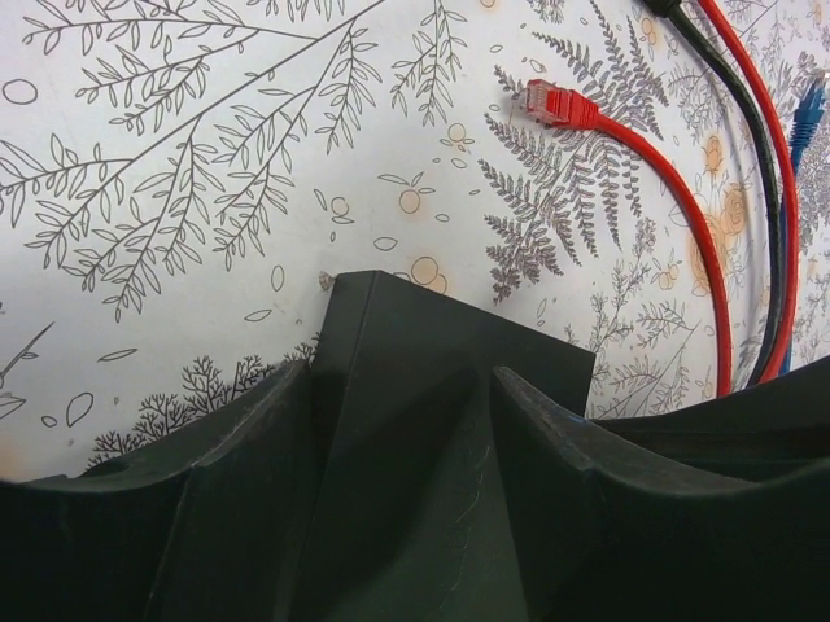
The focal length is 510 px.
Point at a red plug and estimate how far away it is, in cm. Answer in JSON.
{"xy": [558, 106], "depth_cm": 20.3}
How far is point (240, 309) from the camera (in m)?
0.143
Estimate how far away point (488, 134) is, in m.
0.192
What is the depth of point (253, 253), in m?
0.145
